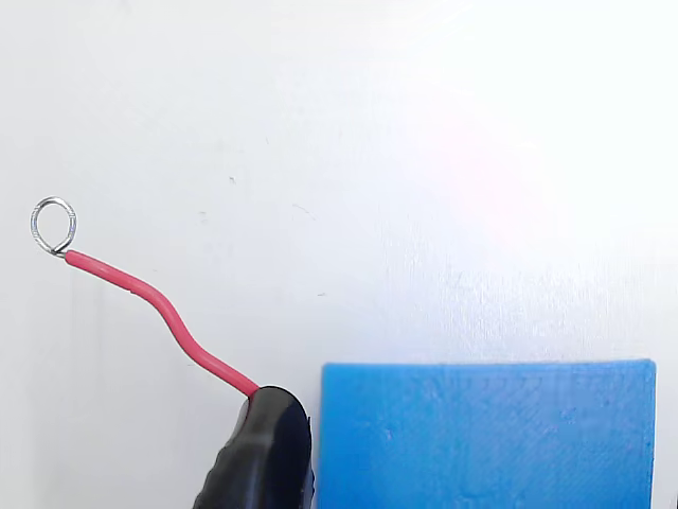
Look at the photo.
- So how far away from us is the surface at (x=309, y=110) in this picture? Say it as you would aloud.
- sixteen centimetres
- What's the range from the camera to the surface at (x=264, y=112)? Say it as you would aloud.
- sixteen centimetres
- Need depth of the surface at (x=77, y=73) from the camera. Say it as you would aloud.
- seventeen centimetres
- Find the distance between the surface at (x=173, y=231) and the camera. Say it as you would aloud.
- sixteen centimetres
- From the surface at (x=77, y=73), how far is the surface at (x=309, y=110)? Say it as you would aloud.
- six centimetres
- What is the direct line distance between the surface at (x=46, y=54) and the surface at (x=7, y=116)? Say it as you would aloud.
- two centimetres
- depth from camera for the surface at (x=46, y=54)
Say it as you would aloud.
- seventeen centimetres
